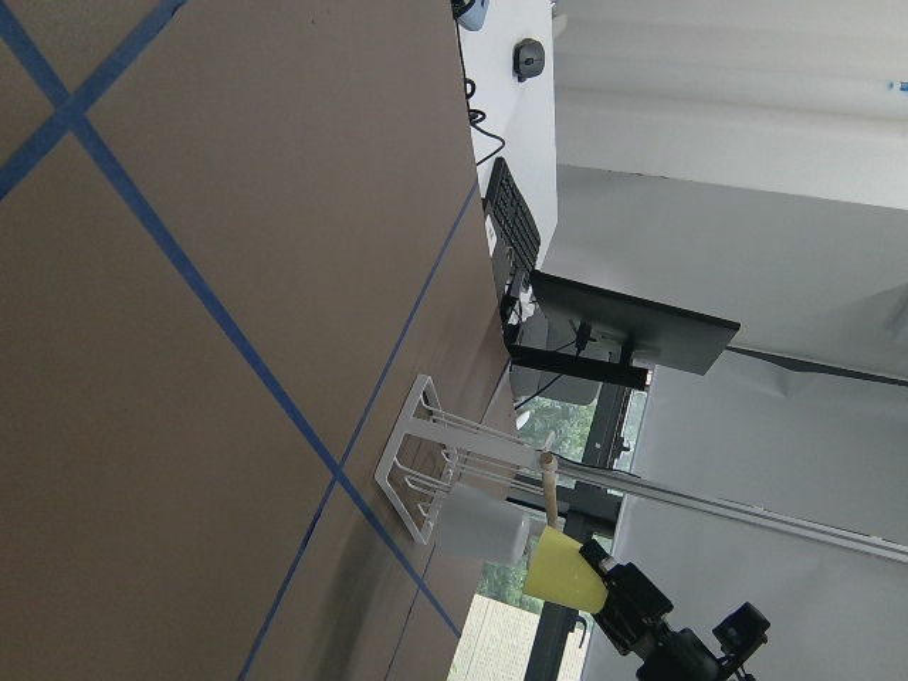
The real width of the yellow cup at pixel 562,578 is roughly 0.076 metres.
